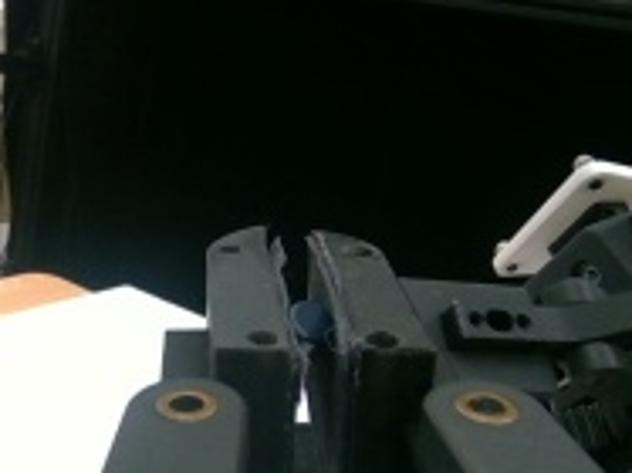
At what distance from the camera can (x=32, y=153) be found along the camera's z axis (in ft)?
4.768

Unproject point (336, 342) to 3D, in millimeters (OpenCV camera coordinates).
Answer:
(2, 13, 93)

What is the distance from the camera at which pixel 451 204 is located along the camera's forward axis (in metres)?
1.158

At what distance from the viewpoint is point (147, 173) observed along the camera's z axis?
1386 mm

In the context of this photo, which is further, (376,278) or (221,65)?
(221,65)

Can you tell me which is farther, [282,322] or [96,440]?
[96,440]

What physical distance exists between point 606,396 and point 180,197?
1243mm

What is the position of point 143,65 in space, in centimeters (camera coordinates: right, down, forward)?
(-32.5, -32.0, 136.8)

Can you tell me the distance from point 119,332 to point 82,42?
103.8 centimetres

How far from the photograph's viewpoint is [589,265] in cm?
23.1

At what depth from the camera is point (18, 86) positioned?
1440 mm

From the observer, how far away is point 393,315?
3.63 inches

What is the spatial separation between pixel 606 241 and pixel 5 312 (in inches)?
18.53

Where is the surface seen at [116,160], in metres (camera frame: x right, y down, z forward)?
(-0.393, -0.150, 1.415)

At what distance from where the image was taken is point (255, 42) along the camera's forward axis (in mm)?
1269

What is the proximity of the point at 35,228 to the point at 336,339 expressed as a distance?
1.506 meters

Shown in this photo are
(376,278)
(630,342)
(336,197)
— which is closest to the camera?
(376,278)

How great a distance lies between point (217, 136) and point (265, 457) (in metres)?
1.257

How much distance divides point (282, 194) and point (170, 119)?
0.267 m

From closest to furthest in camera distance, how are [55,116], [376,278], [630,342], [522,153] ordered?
1. [376,278]
2. [630,342]
3. [522,153]
4. [55,116]

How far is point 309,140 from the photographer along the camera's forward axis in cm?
123.9

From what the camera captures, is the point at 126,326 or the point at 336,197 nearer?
the point at 126,326

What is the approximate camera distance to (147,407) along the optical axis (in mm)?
73
